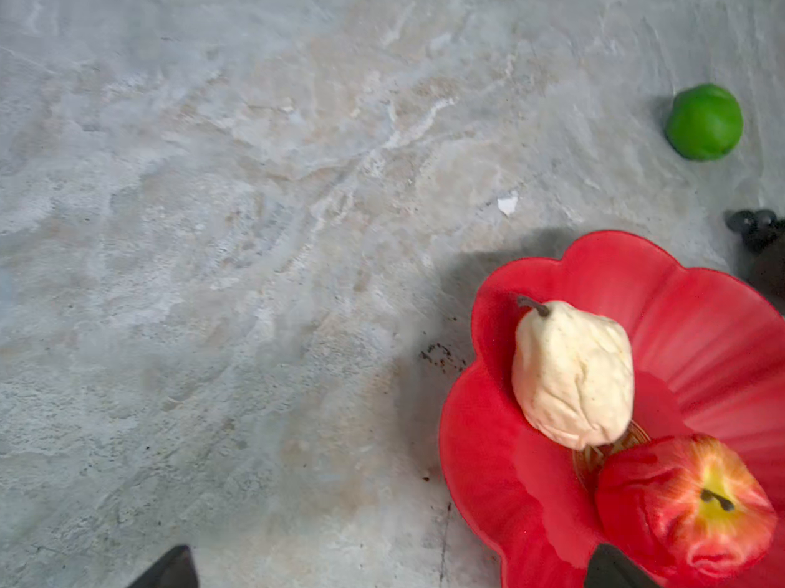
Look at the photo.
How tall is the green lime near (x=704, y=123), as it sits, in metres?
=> 0.047 metres
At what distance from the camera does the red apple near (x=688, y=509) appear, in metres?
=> 0.194 metres
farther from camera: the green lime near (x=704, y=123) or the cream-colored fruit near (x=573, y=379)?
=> The green lime
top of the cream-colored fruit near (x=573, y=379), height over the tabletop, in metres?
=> 0.078 metres
